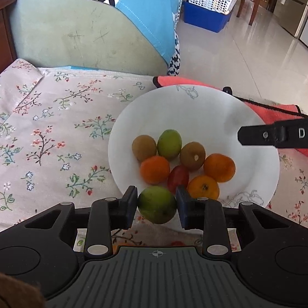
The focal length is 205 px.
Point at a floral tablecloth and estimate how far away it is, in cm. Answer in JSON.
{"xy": [21, 130], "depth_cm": 24.3}
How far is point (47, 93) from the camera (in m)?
0.303
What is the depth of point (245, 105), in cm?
27.6
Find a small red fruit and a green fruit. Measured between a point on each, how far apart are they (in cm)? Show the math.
Small red fruit: at (178, 178), depth ≈ 19.5 cm
Green fruit: at (157, 212), depth ≈ 13.2 cm
Difference in the image plane ≈ 2.3 cm
Depth difference = 19.5 − 13.2 = 6.3 cm
Distance = √(difference in the image plane² + depth difference²) = √(2.3² + 6.3²) = 6.7 cm
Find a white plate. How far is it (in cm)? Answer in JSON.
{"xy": [199, 110], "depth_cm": 27.9}
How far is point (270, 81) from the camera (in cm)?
111.0
